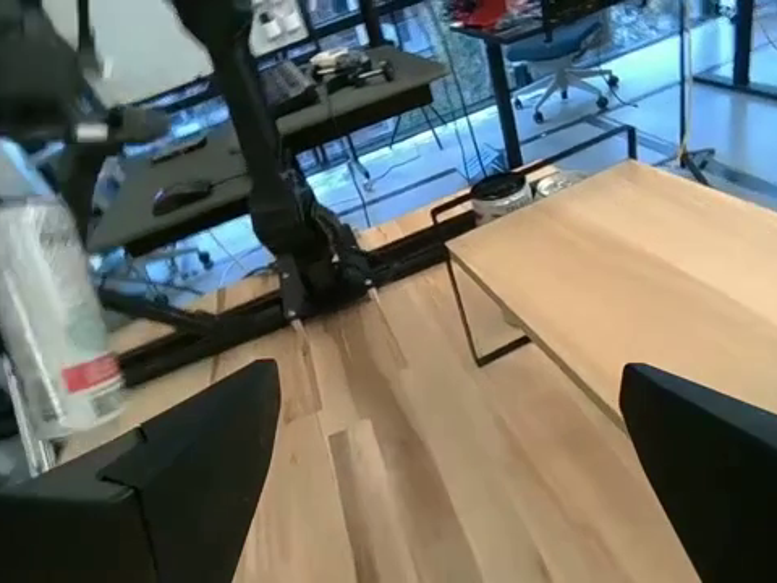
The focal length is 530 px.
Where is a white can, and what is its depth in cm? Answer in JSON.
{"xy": [33, 258], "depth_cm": 32.2}
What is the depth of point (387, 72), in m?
1.06
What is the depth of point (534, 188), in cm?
50.2
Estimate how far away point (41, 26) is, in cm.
30.6
